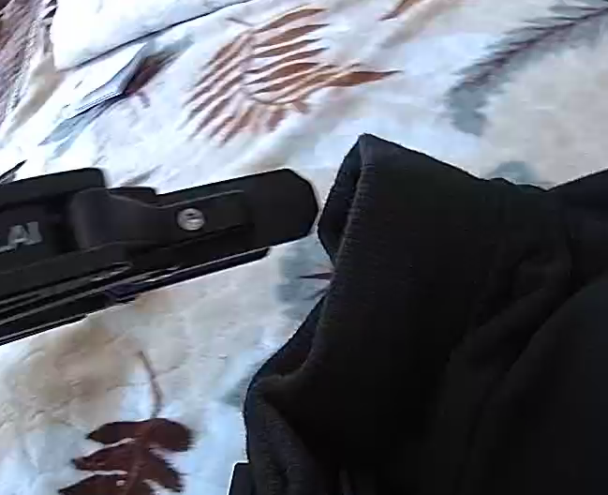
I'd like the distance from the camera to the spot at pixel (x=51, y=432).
About 0.229 meters

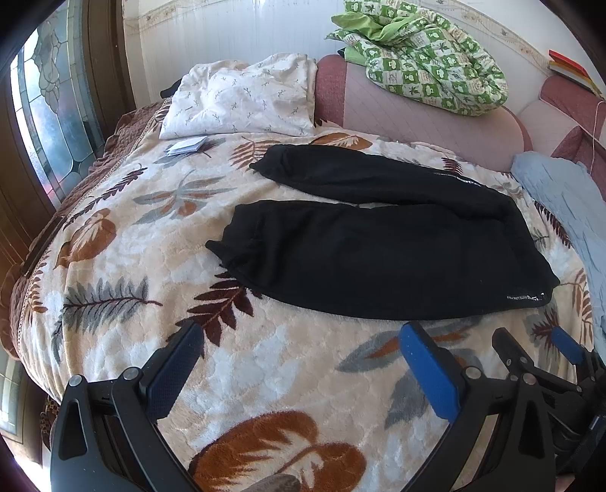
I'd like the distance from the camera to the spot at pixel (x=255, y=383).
About 0.163 meters

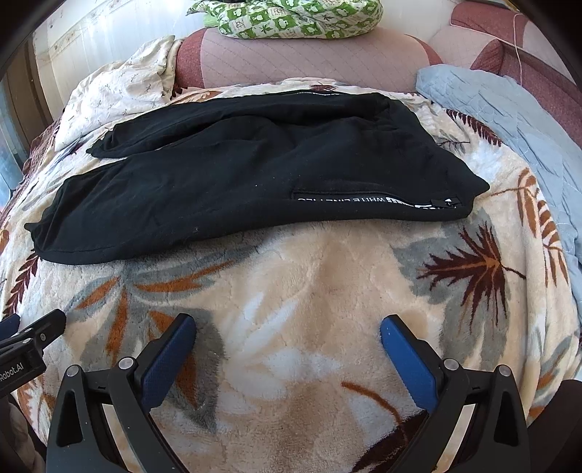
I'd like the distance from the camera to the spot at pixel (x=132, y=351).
About 0.095 meters

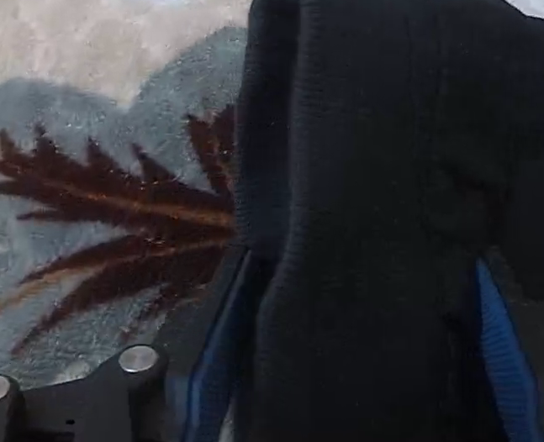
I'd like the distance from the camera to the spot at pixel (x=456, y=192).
About 0.111 meters

